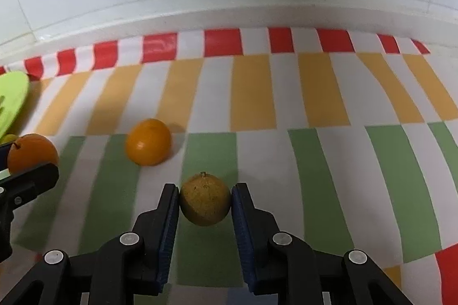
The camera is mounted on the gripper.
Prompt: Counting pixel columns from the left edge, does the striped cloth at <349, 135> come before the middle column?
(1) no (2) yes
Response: (1) no

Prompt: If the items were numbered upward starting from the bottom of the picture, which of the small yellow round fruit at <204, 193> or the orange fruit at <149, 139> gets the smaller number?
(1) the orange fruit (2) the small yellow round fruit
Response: (2) the small yellow round fruit

